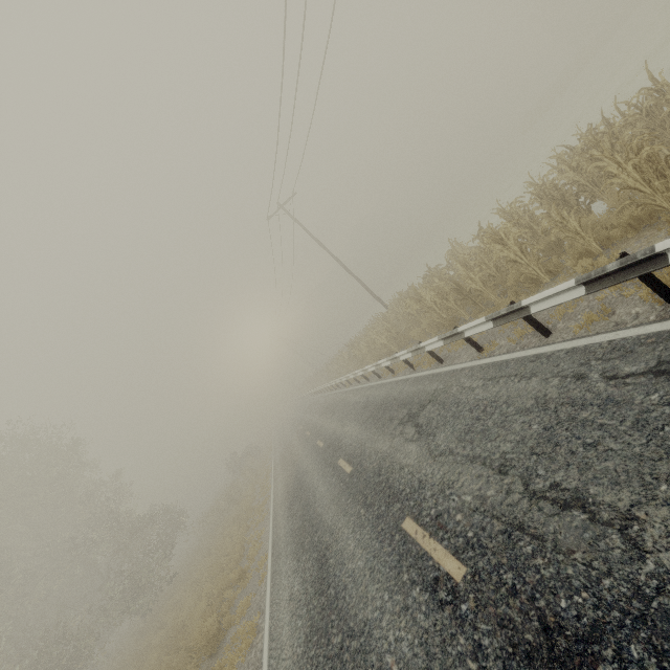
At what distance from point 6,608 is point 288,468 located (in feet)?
59.5

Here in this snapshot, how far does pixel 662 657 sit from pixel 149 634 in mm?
25493

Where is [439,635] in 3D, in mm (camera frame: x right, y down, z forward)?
(1070, 3092, 3441)

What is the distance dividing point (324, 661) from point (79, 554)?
2722 centimetres

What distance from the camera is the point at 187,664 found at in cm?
970

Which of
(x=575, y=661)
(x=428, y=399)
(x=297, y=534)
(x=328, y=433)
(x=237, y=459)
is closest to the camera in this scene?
(x=575, y=661)

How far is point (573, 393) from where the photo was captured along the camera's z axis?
432 cm

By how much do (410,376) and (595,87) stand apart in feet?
111

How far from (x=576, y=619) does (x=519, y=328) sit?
17.8ft

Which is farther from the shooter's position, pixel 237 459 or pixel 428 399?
pixel 237 459

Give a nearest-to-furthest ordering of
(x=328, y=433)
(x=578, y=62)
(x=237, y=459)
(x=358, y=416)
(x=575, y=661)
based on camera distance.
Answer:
(x=575, y=661) < (x=358, y=416) < (x=328, y=433) < (x=237, y=459) < (x=578, y=62)

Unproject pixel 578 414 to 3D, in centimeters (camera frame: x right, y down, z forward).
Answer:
(290, 94, 399)

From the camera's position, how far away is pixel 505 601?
3.10 meters

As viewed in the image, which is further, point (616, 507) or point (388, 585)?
point (388, 585)

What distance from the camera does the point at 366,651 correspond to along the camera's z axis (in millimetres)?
4152

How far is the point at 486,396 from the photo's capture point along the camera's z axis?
6.11 m

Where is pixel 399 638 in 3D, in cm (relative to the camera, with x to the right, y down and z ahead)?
(74, 350, 386)

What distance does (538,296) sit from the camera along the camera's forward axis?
5.20 m

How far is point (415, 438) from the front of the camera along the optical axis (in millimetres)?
7316

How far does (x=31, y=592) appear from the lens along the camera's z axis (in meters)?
21.4

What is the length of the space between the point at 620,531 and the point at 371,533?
4.21 meters

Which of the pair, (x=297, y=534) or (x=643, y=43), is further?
(x=643, y=43)
